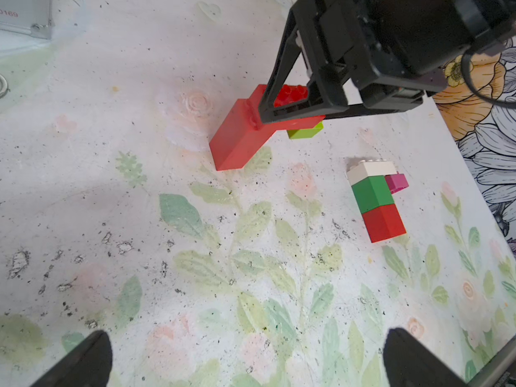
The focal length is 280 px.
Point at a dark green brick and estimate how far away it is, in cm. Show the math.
Position in the image: (371, 191)
Edge pixels: (356, 199), (388, 187)
Apparent size = √((388 − 356)² + (199 − 187)²) = 34 px
True size ≈ 4.3 cm
Depth = focal length × true size ÷ apparent size = 280 × 4.3 ÷ 34 = 35.4 cm
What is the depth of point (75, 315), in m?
0.204
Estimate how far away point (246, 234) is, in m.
0.292
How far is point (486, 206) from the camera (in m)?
0.557
